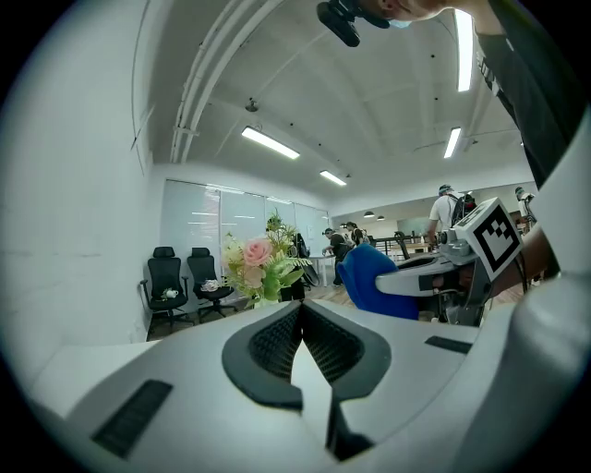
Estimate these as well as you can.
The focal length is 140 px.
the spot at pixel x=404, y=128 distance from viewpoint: 2.494 meters
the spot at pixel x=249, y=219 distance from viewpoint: 3.101 meters
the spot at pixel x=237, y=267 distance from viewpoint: 0.230 meters
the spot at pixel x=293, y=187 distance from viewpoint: 4.324 meters
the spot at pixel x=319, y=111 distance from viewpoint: 2.384 meters
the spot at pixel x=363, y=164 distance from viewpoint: 4.253 meters
